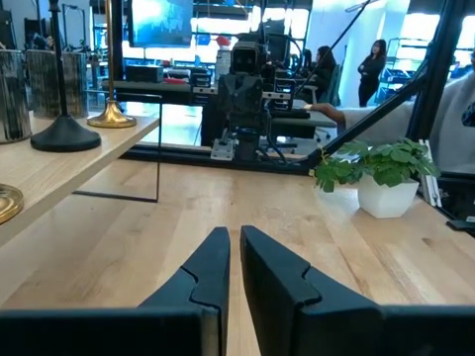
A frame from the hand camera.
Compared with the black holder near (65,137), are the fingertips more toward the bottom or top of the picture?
bottom
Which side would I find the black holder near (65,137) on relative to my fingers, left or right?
left
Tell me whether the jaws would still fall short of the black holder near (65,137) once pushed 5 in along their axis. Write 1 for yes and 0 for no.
1
